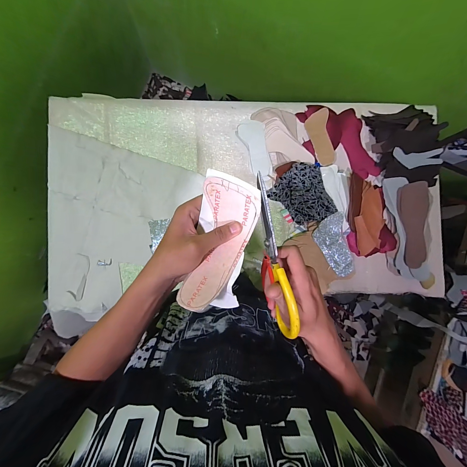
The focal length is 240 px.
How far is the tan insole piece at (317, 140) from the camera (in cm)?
73.0
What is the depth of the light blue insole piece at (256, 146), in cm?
72.9
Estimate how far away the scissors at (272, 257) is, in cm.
29.1
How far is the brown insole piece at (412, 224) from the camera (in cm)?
71.9
